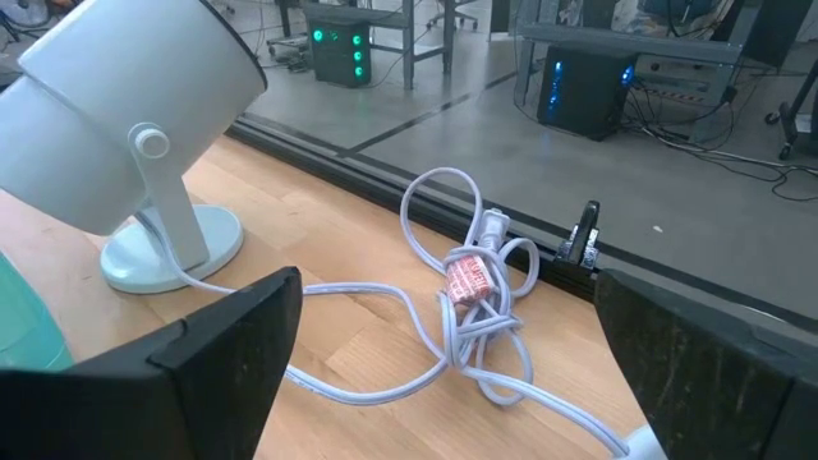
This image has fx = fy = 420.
lateral/vertical alignment correction for the white lamp at (143, 77)
A rough figure will do.
Left by 165 millimeters and up by 56 millimeters.
would 300 millimeters of forward travel leave the gripper short of the white lamp at (143, 77)
Yes or no?
No.
